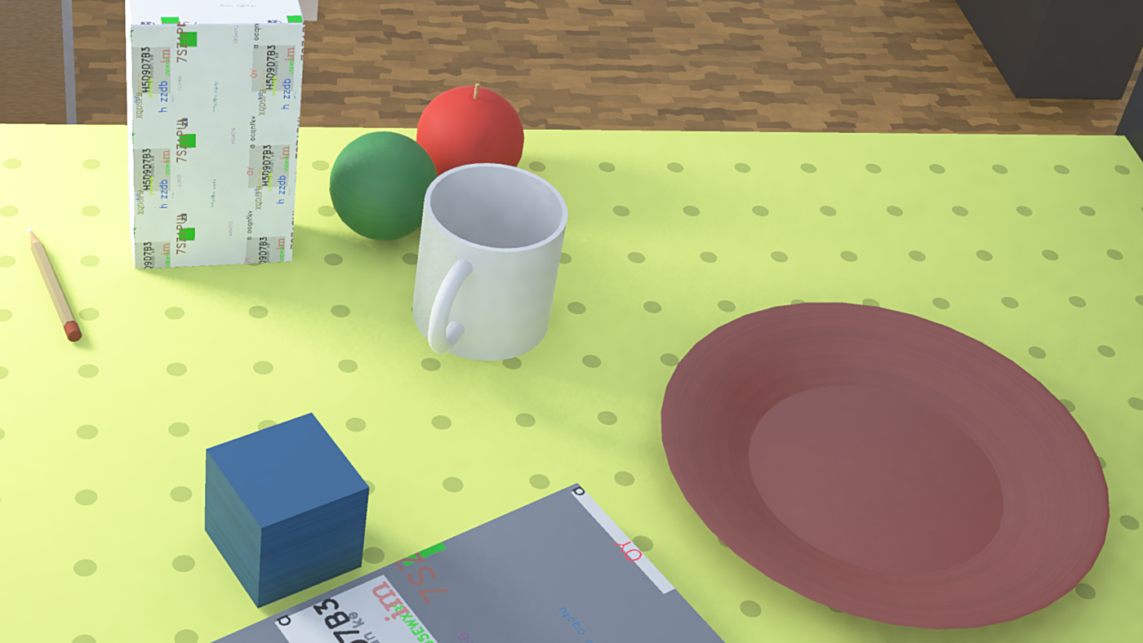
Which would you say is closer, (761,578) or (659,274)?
(761,578)

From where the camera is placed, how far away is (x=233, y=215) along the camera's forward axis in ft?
3.509

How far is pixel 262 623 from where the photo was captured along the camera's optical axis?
87.3cm

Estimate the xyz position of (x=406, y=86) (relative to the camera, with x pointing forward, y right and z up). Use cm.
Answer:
(280.6, -25.2, 36.0)

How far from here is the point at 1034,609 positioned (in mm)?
943

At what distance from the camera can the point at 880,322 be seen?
1109mm

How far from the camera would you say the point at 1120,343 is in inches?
45.65

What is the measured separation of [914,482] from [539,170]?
0.339 meters

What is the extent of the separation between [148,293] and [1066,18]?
2.193 m

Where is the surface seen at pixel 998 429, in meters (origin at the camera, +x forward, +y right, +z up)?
(1.067, 0.249, -0.063)

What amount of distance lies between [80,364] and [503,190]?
10.28 inches

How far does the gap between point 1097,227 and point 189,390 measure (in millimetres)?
629

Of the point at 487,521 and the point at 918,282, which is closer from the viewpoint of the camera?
the point at 487,521

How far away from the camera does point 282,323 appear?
41.80 inches

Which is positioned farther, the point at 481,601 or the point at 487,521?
the point at 487,521

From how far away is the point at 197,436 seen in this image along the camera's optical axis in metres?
0.984

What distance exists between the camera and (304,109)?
2.722 metres
